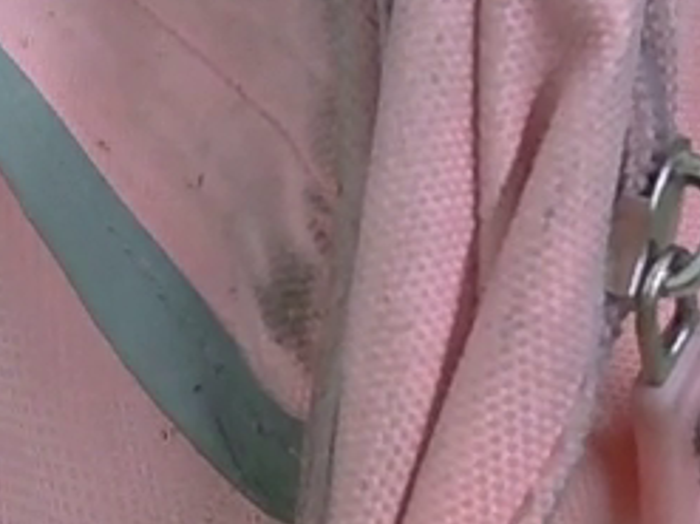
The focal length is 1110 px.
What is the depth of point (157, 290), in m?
0.147
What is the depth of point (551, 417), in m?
0.074
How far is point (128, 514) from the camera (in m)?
0.141
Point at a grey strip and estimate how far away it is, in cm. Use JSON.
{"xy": [49, 194], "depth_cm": 15.7}
